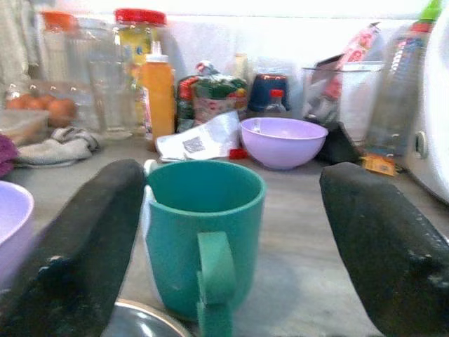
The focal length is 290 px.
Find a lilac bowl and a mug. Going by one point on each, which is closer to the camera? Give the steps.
Lilac bowl: at (281, 143), depth ≈ 40.4 cm
Mug: at (205, 243), depth ≈ 15.3 cm
Comparison: 15.3 < 40.4
Closer: mug
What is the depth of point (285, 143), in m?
0.404
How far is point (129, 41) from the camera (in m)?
0.593
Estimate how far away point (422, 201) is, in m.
0.360
